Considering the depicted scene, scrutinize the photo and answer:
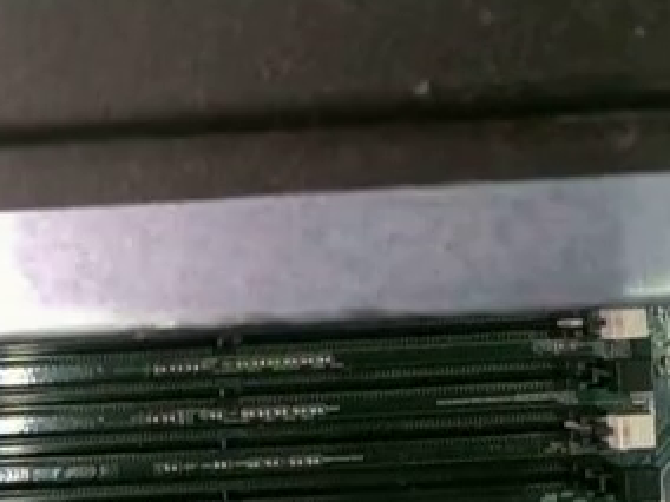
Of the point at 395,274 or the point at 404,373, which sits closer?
the point at 395,274

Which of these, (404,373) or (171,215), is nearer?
(171,215)

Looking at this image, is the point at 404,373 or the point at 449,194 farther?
the point at 404,373

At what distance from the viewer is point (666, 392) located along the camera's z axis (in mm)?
192

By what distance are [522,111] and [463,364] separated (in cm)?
15.0

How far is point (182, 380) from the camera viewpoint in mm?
195

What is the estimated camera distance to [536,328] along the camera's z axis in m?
0.191

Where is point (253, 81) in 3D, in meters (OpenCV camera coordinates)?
(-0.004, -0.008, 0.046)

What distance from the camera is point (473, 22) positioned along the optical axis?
4.6 centimetres

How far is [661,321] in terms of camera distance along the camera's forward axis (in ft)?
0.635

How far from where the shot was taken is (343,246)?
0.155ft

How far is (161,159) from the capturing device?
4.8 cm

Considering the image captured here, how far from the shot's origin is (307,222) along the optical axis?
0.047m

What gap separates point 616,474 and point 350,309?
0.478 ft

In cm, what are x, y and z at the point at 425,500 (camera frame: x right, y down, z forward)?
(1.9, 5.1, 19.1)

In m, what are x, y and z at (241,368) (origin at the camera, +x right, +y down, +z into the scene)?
(-0.019, 0.024, 0.195)

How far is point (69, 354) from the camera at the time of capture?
7.72 inches

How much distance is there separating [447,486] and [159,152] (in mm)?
156

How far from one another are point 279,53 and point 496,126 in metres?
0.012

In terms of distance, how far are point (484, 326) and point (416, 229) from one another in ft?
0.489
